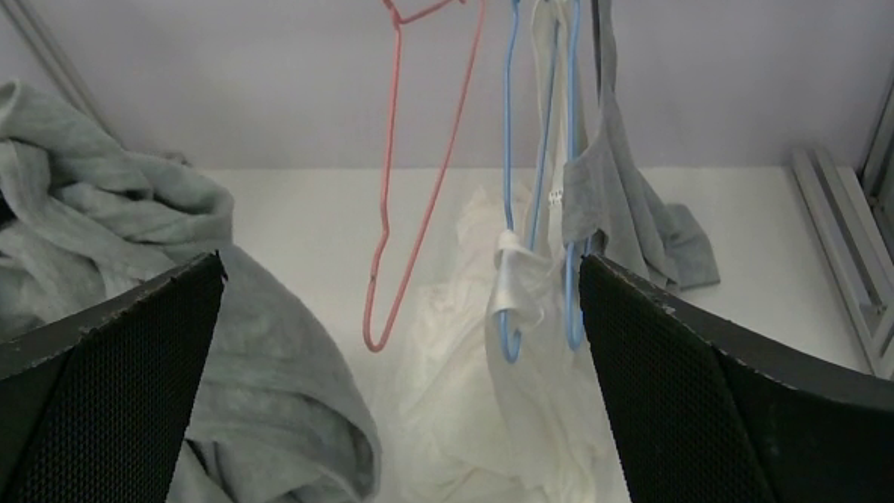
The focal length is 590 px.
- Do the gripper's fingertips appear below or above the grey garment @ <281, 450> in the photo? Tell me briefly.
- The gripper's fingertips appear above the grey garment @ <281, 450> in the photo.
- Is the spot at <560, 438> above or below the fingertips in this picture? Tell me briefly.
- The spot at <560, 438> appears below the fingertips in the picture.
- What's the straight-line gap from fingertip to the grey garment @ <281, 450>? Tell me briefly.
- Something like 177mm.
